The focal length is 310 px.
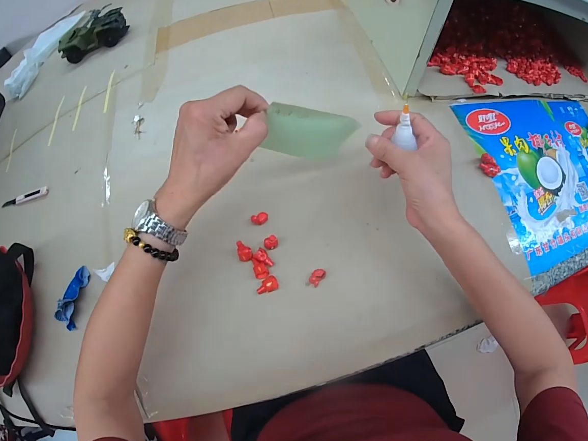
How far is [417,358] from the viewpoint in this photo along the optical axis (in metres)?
0.459

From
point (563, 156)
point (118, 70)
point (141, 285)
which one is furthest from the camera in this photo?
point (118, 70)

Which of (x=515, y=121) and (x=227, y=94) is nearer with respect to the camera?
(x=227, y=94)

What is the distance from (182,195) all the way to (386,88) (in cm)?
36.4

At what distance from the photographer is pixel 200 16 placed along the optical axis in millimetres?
542

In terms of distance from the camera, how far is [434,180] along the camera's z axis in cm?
27.9

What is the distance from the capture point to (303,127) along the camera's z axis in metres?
0.303

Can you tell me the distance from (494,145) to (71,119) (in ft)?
2.439

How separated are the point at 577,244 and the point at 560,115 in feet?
0.925

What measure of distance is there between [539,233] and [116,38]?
878 millimetres

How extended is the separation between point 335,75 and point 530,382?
501 millimetres

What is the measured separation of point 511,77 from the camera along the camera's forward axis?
17.15 inches

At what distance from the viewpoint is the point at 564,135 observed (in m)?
0.412

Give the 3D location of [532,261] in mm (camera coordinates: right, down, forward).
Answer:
(335, 52, 345)

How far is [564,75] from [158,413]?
0.964m

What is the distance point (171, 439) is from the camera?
50.7 cm

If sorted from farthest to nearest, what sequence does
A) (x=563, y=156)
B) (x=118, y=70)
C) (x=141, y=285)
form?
1. (x=118, y=70)
2. (x=563, y=156)
3. (x=141, y=285)

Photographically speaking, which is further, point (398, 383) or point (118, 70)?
point (118, 70)

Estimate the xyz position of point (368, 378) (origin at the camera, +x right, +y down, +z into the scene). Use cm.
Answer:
(11.6, 25.5, 45.0)

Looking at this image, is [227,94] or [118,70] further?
[118,70]

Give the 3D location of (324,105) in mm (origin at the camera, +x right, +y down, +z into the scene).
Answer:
(42, -169, 437)

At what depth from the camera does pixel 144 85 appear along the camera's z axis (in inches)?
18.58

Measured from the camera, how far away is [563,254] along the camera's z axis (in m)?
0.345
